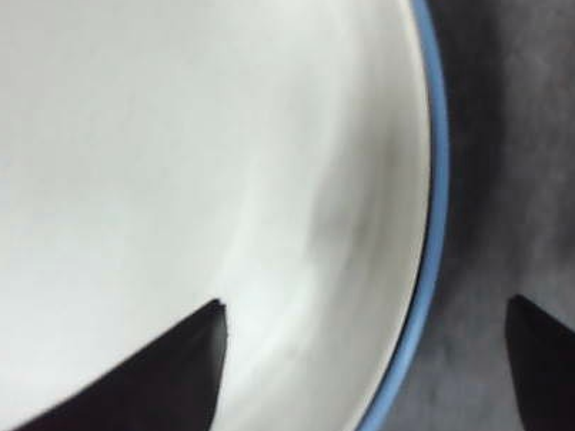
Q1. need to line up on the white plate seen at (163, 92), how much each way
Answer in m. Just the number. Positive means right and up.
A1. -0.053, 0.030

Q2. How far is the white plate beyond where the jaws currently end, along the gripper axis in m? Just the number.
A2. 0.058

